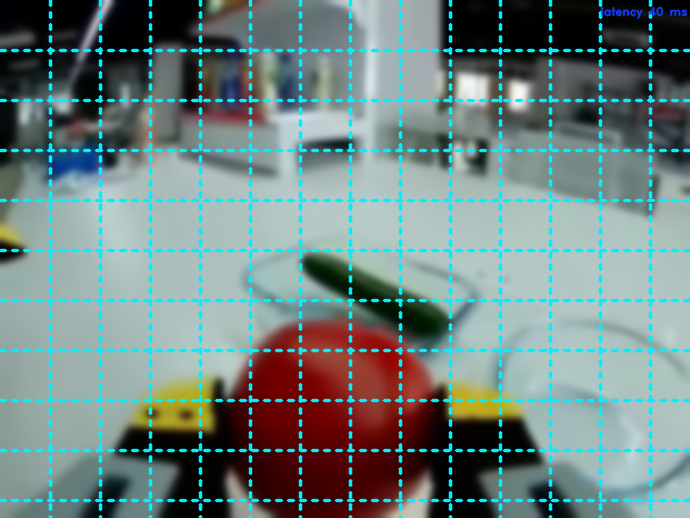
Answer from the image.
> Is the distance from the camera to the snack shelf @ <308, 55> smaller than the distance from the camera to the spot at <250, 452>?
No.
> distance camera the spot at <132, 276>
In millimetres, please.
426 mm.
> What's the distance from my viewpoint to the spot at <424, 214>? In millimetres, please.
678 mm.
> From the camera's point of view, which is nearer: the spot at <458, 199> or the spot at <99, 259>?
The spot at <99, 259>.
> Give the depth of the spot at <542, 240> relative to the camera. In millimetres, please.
557 mm.
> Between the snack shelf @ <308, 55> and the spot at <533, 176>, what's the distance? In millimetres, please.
860 mm.
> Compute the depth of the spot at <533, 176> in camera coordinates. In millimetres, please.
937 mm.
